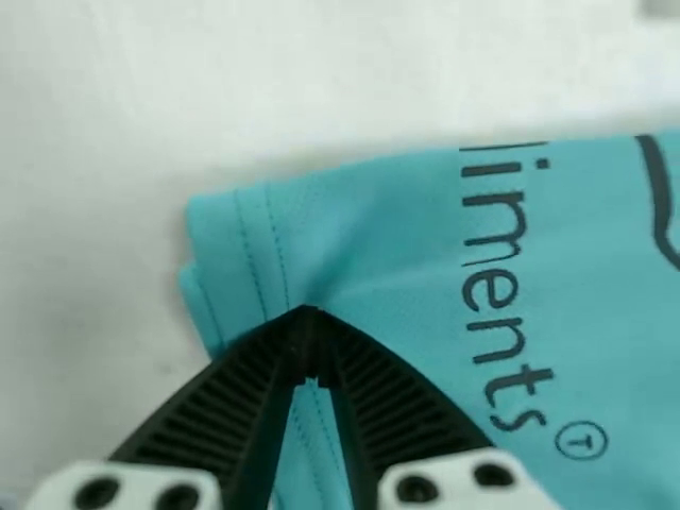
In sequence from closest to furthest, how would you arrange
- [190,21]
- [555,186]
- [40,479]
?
[190,21], [555,186], [40,479]

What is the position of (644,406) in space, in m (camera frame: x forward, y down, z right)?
(0.135, 0.043, 0.086)

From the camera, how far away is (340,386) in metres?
0.102

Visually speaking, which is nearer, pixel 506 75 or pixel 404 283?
pixel 506 75

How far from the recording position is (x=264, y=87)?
10.4cm

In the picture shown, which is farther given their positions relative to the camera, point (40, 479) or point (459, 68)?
point (40, 479)

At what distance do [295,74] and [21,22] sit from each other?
58 millimetres

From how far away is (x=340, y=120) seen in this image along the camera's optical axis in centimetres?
10.7

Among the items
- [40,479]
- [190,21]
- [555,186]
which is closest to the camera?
[190,21]

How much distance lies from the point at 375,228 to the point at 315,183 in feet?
0.064

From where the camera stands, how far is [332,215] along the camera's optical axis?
116 mm

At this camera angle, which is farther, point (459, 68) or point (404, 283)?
point (404, 283)

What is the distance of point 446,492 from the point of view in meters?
0.073

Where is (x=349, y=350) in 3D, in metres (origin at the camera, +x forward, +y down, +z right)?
(0.110, 0.022, 0.002)

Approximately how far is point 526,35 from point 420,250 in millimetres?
53

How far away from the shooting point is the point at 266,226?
114 millimetres

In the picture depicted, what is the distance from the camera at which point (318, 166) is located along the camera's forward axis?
0.111 metres

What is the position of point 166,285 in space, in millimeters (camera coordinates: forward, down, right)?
(121, 8, -44)

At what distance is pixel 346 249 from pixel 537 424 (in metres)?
0.074

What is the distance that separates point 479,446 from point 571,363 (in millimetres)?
61

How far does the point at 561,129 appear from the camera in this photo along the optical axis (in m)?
0.108

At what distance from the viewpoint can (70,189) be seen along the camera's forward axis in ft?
0.369

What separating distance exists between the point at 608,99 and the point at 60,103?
0.393 ft
